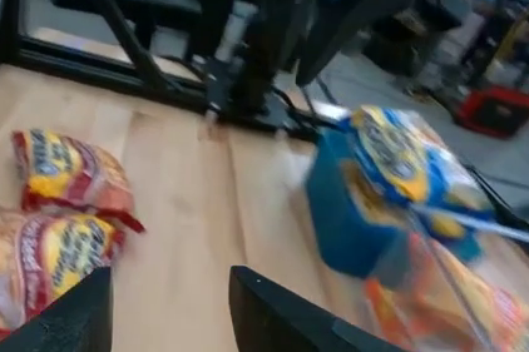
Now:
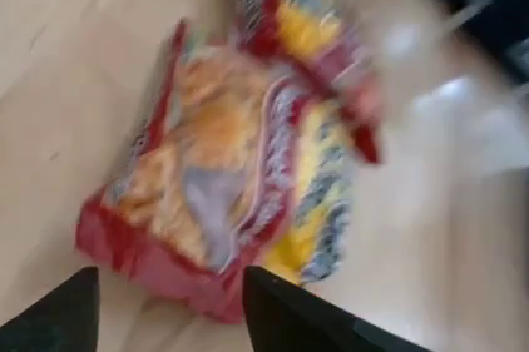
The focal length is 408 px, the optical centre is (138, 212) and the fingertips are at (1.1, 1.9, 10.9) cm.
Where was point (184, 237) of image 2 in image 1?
out of view
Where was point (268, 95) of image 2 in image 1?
[20, 228]
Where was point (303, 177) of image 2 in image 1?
[50, 259]
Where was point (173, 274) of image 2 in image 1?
out of view
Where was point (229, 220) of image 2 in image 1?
[12, 299]
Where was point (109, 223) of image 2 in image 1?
out of view
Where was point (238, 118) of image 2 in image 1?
out of view
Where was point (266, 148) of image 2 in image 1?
[20, 254]
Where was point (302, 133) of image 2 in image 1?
[45, 238]
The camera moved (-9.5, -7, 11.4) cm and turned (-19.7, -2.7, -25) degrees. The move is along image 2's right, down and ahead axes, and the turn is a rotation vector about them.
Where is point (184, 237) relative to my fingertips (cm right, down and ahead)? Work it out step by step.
In image 1: out of view, so can't triangulate
Depth ≈ 13.2 cm
Right of the camera = (x − centre x) × depth / focal length = (184 − 138) × 13.2 / 408 = 1.5 cm
Down from the camera = (y − centre y) × depth / focal length = (237 − 212) × 13.2 / 408 = 0.8 cm
From the fingertips = (right, down, depth) − fingertips = (1.5, 0.8, 13.2) − (1.1, 1.9, 10.9) = (0.4, -1.1, 2.3) cm
Between the fingers? no
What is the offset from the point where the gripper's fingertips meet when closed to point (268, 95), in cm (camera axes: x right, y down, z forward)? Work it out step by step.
In image 1: (20, 228)
Lens distortion: small
Without the rotation = (20, 228) rotated by (19.7, 2.7, 25) degrees = (69, 37)
Parallax in x = 69 − 268 = -199 px
Pixels from centre = 69 − 138 = -69 px
Depth = (focal length × move right − pixels from centre × move ahead) / parallax = (408 × (-9.5) − (-69) × 11.4) / (-199) = (-3876 − (-786.6)) / (-199) = -3089.4 / (-199) = 15.5 cm
Right of the camera = (x − centre x) × depth / focal length = (268 − 138) × 15.5 / 408 = 4.9 cm
Down from the camera = (y − centre y) × depth / focal length = (95 − 212) × 15.5 / 408 = -4.4 cm
From the fingertips = (right, down, depth) − fingertips = (4.9, -4.4, 15.5) − (1.1, 1.9, 10.9) = (3.8, -6.3, 4.6) cm
Between the fingers? no
